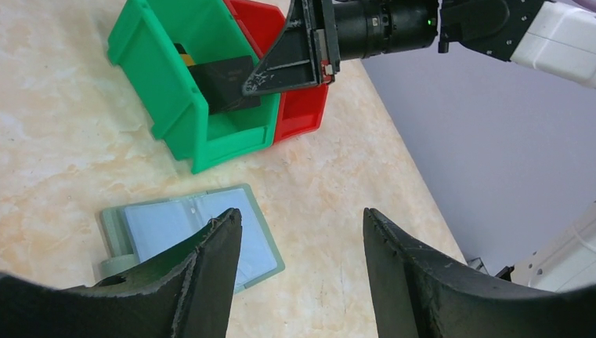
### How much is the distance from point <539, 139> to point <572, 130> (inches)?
approximately 2.2 in

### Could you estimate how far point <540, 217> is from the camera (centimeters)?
approximately 70.6 cm

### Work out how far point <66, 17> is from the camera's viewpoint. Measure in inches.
approximately 13.0 in

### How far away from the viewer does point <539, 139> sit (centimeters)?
approximately 69.6 cm

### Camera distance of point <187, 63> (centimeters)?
approximately 40.8 cm

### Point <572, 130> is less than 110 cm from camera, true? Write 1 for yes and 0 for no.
1

